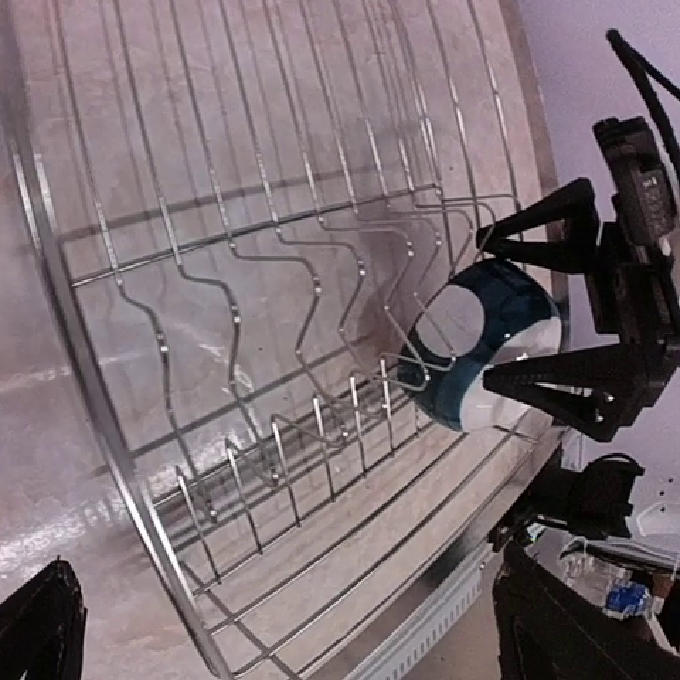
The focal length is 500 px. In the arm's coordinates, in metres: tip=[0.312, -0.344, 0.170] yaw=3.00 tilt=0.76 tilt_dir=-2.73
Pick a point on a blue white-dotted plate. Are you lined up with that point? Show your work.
Blue white-dotted plate: pixel (492, 318)
Where the gripper would land if lowered straight down: (67, 431)
Gap right in the image ≈ 0.192 m
Gap up in the image ≈ 0.048 m
Image right, in the arm's axes = (cos(yaw), sin(yaw)) = (cos(3.00), sin(3.00)) = (-0.990, 0.141)
Image up, in the arm's axes = (-sin(yaw), cos(yaw)) = (-0.141, -0.990)
Move = gap right × image right + gap up × image up = 0.192 × (-0.990, 0.141) + 0.048 × (-0.141, -0.990) = (-0.197, -0.020) m
New position = tip + move = (0.312, -0.344) + (-0.197, -0.020) = (0.115, -0.364) m
Length of the move = √((-0.197)² + (-0.020)²) = 0.198 m
Lined up (within 0.02 m)? 0.198 ≥ 0.02, so no
